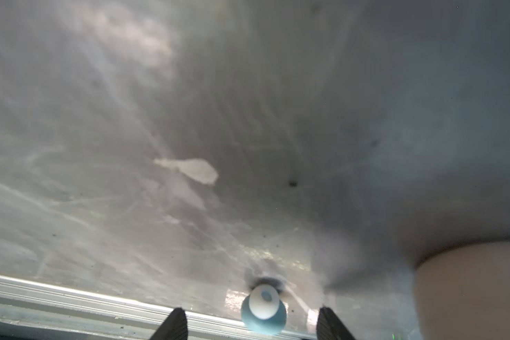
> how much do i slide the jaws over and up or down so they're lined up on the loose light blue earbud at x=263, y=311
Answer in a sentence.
Go 0.6 cm to the right and 0.3 cm up.
